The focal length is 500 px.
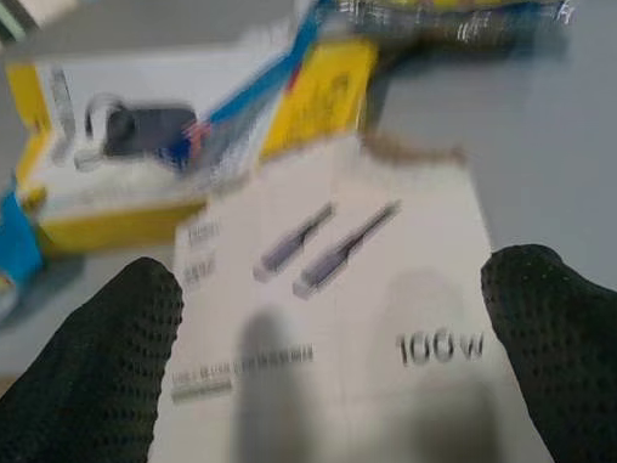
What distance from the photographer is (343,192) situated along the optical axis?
0.513 ft

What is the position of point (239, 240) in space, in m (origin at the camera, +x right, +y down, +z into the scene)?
(-0.023, 0.003, 0.165)

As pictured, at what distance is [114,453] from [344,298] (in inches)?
3.14

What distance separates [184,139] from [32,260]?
9.0cm

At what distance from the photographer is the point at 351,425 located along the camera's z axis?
11.8 cm

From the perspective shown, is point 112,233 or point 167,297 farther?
point 112,233

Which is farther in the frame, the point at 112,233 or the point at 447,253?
the point at 112,233

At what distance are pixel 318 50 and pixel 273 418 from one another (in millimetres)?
165

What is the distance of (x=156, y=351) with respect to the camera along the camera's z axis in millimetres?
85

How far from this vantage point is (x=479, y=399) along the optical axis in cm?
11.0

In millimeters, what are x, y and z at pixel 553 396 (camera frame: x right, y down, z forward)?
(39, 26, 78)

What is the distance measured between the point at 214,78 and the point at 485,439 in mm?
198

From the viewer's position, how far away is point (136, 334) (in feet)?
0.252

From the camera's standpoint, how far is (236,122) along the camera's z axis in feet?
0.716

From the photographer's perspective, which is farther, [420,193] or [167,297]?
[420,193]

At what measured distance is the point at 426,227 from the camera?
139mm

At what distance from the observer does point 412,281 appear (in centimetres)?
13.2
